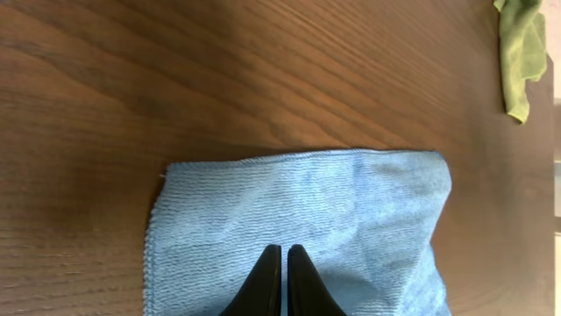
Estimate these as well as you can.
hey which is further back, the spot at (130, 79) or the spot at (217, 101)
the spot at (217, 101)

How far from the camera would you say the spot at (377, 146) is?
approx. 250 mm

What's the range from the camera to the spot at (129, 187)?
approx. 131 mm

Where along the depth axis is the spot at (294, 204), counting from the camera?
approx. 190 mm

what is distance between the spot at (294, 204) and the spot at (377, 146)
approx. 104 mm

